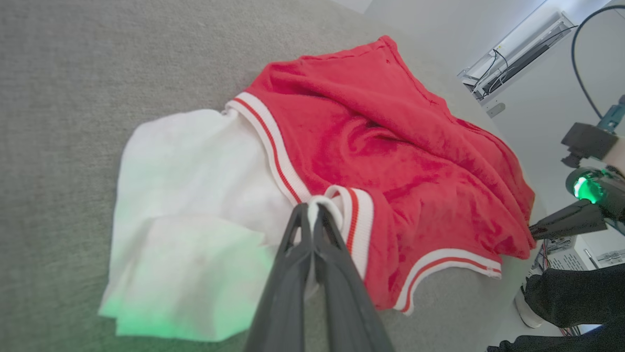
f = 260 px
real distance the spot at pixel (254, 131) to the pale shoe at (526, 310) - 1098 millimetres
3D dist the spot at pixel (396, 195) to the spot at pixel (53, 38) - 220 millimetres
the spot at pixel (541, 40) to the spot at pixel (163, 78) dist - 1481 millimetres
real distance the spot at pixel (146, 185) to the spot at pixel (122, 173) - 11 millimetres
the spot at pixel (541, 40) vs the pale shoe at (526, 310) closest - the pale shoe at (526, 310)
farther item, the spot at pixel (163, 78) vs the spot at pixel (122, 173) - the spot at pixel (163, 78)
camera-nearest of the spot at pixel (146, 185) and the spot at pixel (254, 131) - the spot at pixel (146, 185)
